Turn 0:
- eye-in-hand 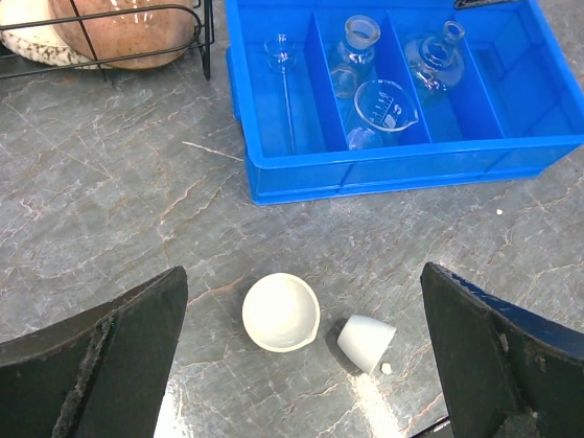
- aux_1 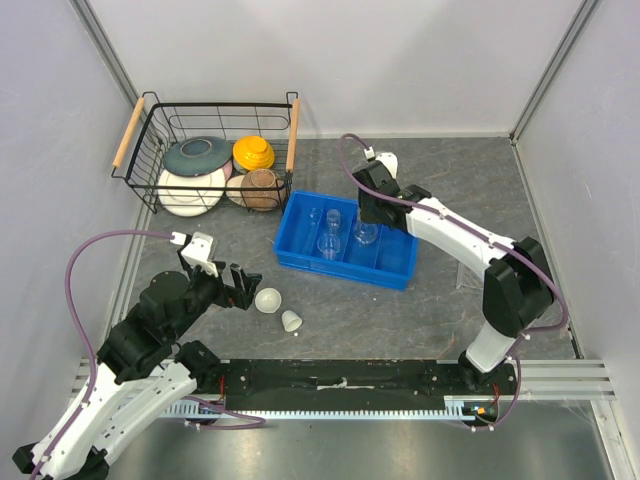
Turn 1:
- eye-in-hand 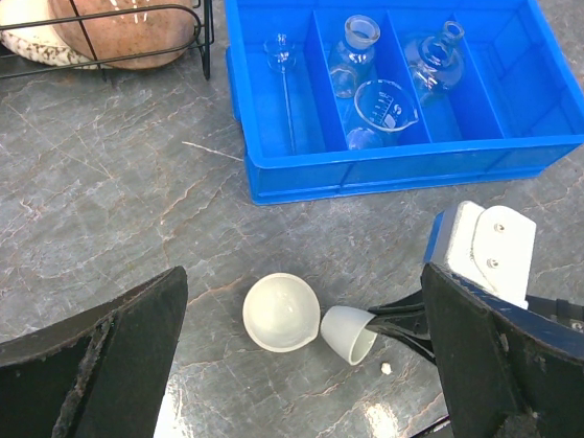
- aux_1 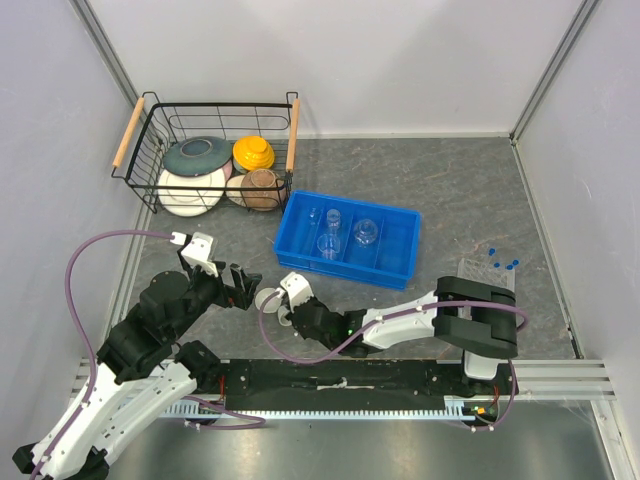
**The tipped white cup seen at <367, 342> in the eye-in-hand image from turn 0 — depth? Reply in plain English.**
The depth is 12.9 inches.

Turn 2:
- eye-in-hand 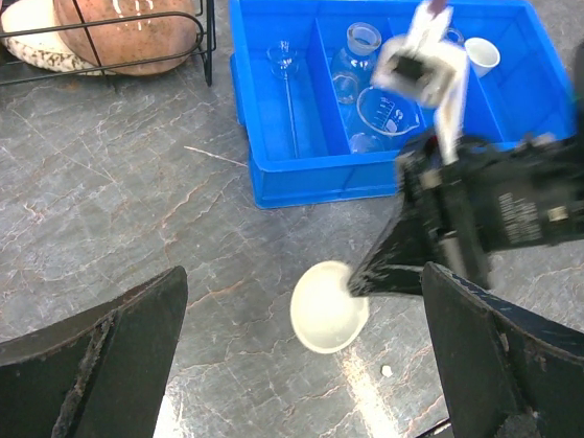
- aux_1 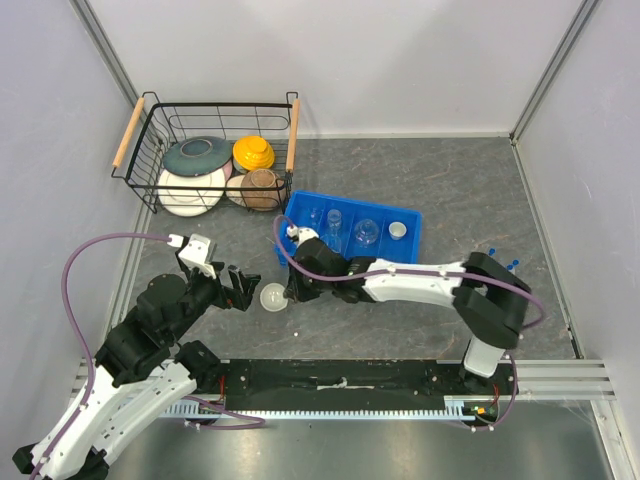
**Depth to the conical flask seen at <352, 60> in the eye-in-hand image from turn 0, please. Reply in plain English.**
The depth is 16.1 inches.

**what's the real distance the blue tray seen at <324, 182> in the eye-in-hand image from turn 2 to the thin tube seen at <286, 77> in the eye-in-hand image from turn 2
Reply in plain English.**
Around 6.2 inches, point to point.

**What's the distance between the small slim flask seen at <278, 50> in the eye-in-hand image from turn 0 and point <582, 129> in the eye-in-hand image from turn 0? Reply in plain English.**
About 12.7 inches.

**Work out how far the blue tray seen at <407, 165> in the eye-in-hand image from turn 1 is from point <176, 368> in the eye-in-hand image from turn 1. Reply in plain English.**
Around 10.4 inches, point to point.

